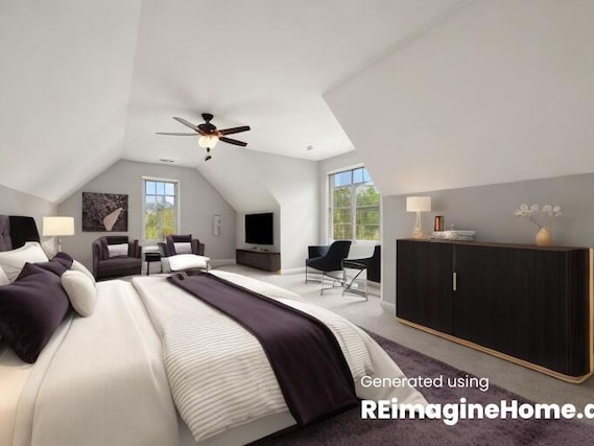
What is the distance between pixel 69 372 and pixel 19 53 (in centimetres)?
184

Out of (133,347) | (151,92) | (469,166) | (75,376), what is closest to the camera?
(75,376)

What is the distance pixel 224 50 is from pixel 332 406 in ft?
9.74

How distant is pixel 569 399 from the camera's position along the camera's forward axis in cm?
199

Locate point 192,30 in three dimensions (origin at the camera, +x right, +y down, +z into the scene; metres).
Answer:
(-0.88, -1.62, 2.46)

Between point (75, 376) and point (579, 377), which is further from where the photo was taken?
point (579, 377)

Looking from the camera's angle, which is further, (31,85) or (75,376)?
(31,85)

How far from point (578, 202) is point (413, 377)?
6.66ft

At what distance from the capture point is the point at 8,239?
118 inches

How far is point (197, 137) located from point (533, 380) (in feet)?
18.4

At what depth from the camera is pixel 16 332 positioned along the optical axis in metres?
1.37

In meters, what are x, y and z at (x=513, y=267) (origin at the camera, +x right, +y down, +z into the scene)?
(1.88, 0.39, 2.52)

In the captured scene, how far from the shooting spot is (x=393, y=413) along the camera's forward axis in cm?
178

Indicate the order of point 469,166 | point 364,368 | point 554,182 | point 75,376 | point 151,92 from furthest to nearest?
point 151,92
point 469,166
point 554,182
point 364,368
point 75,376

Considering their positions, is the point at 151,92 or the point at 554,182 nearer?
the point at 554,182

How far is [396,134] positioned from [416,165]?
46cm

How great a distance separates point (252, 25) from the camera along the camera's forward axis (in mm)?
2380

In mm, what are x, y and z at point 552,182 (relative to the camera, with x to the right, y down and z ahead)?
(2303, -367, 2604)

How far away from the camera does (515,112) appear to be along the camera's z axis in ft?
7.94

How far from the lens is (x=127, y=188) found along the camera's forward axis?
715 cm

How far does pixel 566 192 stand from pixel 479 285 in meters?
1.08

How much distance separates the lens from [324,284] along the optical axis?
5.73 metres

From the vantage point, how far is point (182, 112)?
419 centimetres
